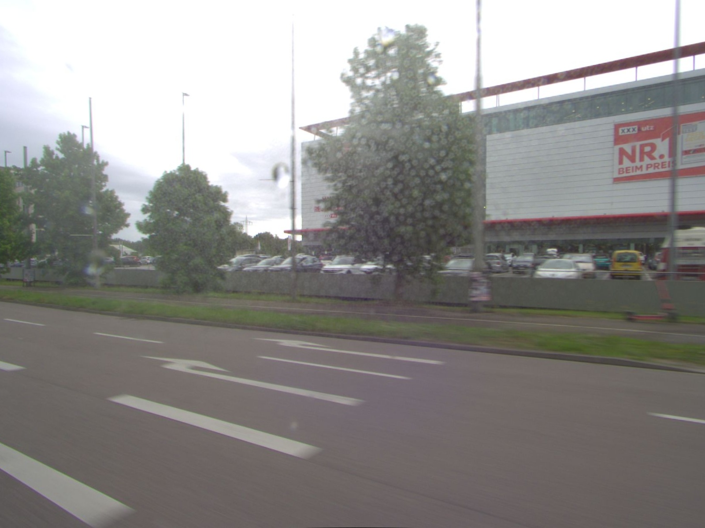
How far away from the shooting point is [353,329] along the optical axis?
34.2 ft

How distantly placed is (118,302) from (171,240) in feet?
19.9

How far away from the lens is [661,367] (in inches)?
272

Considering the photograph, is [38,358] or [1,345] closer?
[38,358]

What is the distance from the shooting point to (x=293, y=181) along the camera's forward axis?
1803cm

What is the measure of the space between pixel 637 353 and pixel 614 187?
213 ft

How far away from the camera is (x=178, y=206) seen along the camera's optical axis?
24674 mm

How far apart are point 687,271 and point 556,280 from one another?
475cm

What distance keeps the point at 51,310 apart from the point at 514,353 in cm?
1672

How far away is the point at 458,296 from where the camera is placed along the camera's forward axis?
20917mm

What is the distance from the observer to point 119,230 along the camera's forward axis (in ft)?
100.0

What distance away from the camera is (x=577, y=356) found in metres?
7.54

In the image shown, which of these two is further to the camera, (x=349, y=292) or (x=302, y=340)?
(x=349, y=292)

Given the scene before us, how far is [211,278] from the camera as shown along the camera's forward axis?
22615mm

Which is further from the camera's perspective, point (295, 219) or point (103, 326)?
point (295, 219)

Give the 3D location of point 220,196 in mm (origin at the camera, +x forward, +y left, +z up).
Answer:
(23762, 7196, 3558)

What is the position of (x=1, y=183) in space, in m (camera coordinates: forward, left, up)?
(39.90, 31.96, 7.03)

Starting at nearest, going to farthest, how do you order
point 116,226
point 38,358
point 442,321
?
1. point 38,358
2. point 442,321
3. point 116,226

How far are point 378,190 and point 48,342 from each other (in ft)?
32.4

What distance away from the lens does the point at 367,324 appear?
1085cm

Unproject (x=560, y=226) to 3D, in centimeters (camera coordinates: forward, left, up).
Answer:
(6616, -3190, 549)

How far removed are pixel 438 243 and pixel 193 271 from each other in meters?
13.3

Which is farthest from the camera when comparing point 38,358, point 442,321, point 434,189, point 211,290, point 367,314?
point 211,290
